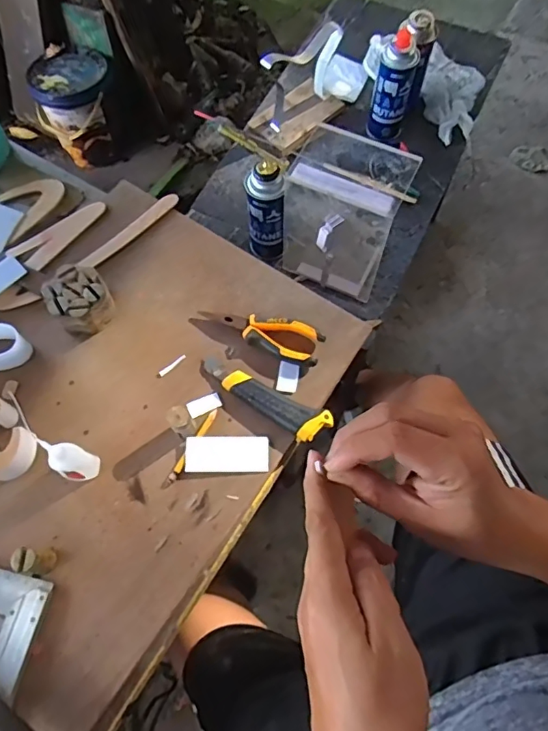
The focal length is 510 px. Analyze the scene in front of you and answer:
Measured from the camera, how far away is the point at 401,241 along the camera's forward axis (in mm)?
908

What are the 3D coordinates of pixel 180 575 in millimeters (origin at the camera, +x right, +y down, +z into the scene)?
(-99, 221, 534)

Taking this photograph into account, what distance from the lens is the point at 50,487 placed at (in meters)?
0.572

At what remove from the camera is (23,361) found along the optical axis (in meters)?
0.626

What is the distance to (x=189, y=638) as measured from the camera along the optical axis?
26.29 inches

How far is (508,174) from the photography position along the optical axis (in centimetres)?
162.2

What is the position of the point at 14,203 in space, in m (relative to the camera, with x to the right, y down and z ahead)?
(-0.372, -0.231, 0.726)

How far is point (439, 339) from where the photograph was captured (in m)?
1.464

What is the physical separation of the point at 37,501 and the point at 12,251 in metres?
0.338

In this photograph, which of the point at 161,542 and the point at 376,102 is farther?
the point at 376,102

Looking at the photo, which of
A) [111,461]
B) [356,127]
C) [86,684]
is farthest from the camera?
[356,127]

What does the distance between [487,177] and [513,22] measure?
93.3 cm

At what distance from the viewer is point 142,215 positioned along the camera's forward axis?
698 mm

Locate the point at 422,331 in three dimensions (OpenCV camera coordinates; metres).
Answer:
(0.431, -0.098, 1.474)

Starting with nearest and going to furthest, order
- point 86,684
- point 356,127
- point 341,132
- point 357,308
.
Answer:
point 86,684 → point 341,132 → point 357,308 → point 356,127

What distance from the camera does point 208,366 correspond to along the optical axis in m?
0.616

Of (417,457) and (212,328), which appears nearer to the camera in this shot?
(417,457)

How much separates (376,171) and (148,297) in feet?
1.162

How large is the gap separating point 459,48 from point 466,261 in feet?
1.945

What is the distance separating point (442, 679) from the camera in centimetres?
44.8

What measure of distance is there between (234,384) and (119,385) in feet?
0.466

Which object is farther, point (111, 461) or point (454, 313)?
point (454, 313)

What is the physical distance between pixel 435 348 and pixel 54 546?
117.9 centimetres
